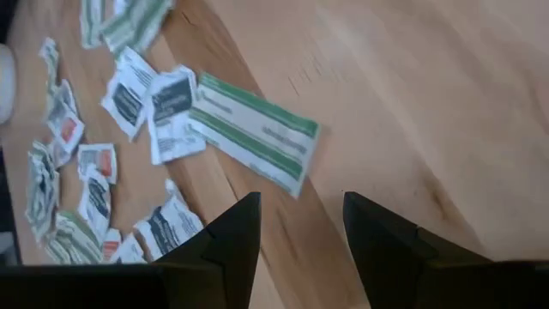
As pictured, are the gripper fingers to the right or the left of the green-white strip packet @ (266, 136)?
Right
Would the gripper's straight-line trajectory pass more than 2 inches from the green-striped strip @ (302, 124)?
No
